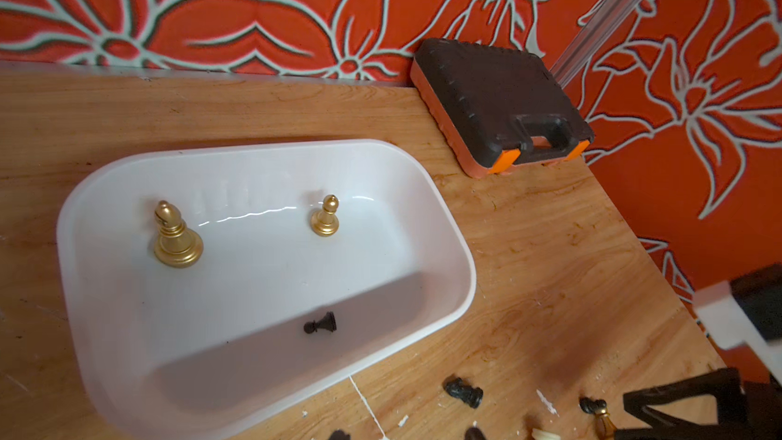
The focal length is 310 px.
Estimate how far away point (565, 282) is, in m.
0.408
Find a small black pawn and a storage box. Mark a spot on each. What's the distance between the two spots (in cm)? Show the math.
Small black pawn: at (320, 324), depth ≈ 24.8 cm
Storage box: at (455, 247), depth ≈ 27.2 cm
Offset in the image plane ≈ 12.5 cm
Depth offset = 27.2 - 24.8 = 2.4 cm
Total distance = √(offset in the image plane² + depth offset²) = √(12.5² + 2.4²) = 12.7 cm
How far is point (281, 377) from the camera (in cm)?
22.4
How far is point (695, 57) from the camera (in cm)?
49.2
